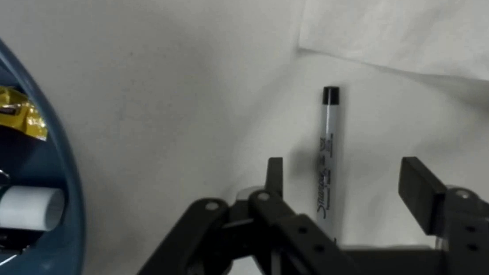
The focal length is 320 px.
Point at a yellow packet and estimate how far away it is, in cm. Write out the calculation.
Location: (20, 117)
Edges: (16, 129), (28, 99)
Size in pixels = √((28 - 16)² + (129 - 99)²) = 32 px
Real size ≈ 1.4 cm
Distance = focal length · real size / size in pixels = 320 · 1.4 / 32 = 14.0 cm
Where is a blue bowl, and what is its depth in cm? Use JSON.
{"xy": [36, 161], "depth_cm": 14.8}
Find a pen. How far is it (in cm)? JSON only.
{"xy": [330, 94], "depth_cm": 16.9}
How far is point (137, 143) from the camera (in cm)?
16.1
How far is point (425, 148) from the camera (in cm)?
19.3
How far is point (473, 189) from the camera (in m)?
0.205
